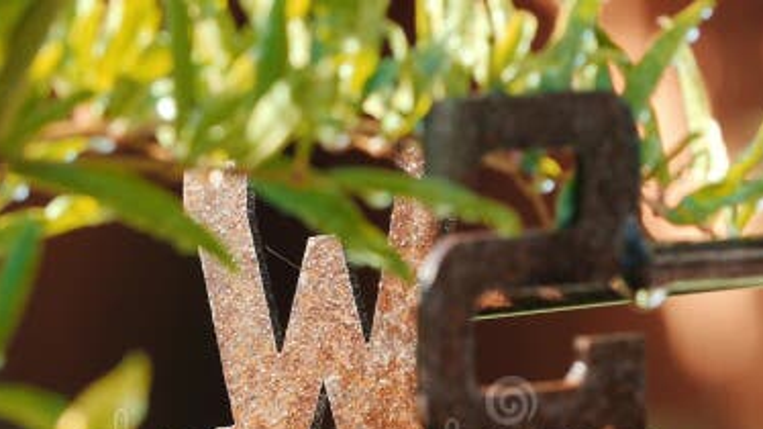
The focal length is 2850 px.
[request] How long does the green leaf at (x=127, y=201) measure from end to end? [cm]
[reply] around 4.0 cm
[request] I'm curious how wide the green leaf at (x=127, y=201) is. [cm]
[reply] 0.8 cm wide.
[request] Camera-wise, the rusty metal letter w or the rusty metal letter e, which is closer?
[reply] the rusty metal letter e
